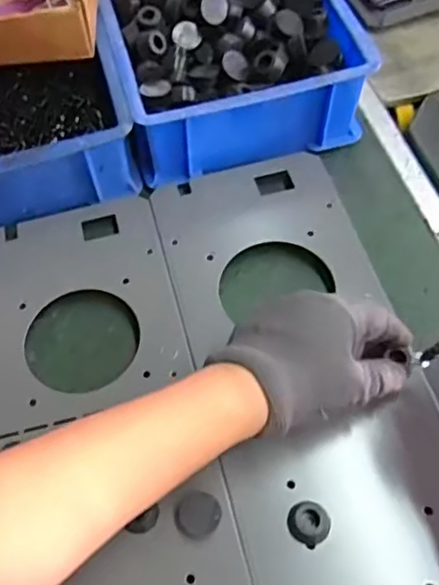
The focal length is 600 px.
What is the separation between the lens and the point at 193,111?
463mm

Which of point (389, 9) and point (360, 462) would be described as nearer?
point (360, 462)

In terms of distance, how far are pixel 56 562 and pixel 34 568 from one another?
12 millimetres

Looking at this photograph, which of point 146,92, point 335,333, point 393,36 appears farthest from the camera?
point 393,36

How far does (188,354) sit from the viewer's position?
0.43m

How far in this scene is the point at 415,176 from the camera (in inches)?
20.87

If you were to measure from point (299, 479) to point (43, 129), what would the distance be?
36.6cm

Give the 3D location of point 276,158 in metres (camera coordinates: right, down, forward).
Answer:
(0.049, -0.117, 0.529)

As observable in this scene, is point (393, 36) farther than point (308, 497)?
Yes

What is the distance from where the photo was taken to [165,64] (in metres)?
0.50

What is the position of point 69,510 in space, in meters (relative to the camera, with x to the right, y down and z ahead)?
(-0.074, 0.107, 0.286)

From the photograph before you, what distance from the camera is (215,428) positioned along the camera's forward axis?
1.060 ft

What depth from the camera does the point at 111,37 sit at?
1.642ft

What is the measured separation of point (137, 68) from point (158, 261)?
0.16 meters

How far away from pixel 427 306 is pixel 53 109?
1.160 ft

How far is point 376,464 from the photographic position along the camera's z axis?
15.30 inches

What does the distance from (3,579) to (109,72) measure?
0.38 metres

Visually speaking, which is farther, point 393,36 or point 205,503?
point 393,36

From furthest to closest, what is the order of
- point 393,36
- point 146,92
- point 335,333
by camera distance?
point 393,36, point 146,92, point 335,333

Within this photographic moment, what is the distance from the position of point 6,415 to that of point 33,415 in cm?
1.9

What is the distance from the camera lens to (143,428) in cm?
31.2

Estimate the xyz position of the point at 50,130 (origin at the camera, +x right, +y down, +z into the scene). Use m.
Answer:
(-0.150, -0.144, 0.525)

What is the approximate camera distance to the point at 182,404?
12.68 inches
